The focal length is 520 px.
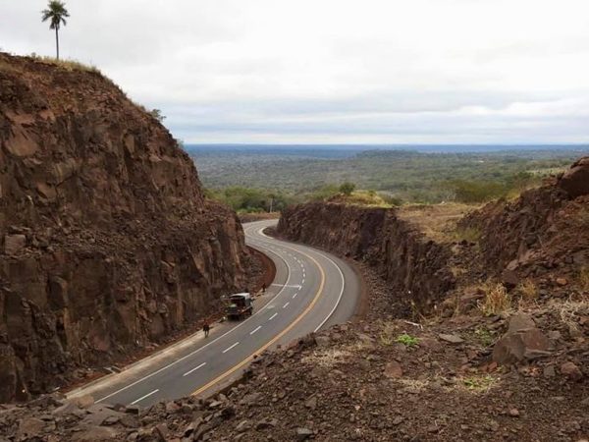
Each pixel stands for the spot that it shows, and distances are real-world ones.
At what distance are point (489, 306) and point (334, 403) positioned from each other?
20.9ft

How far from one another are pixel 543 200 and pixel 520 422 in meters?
15.0

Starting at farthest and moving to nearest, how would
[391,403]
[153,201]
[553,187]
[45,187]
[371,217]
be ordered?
[371,217] → [153,201] → [45,187] → [553,187] → [391,403]

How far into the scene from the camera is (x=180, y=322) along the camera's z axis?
33.3 meters

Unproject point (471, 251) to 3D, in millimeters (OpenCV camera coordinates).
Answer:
(9883, 1725, 29000)

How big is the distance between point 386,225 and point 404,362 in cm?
4374

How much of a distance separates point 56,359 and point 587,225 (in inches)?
867

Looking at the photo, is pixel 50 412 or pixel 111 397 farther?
pixel 111 397

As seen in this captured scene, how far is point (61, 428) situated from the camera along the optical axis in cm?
1049

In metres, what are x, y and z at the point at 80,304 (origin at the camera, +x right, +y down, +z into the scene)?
(-10.62, 4.15, 25.73)

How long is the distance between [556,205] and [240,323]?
73.5ft

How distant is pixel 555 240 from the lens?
16.3 m

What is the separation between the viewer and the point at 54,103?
29406mm

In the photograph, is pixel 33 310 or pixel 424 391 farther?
pixel 33 310

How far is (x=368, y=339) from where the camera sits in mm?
11352

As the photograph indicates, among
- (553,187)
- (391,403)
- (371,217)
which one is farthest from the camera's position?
(371,217)

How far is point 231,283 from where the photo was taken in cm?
4112

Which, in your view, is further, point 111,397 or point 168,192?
point 168,192

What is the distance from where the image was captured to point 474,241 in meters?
30.2

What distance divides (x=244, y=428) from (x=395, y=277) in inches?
1417

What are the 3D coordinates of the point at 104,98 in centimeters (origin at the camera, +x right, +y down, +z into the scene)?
(-1188, -765, 3253)

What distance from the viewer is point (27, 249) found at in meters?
23.7

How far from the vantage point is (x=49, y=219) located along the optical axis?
26.1 meters
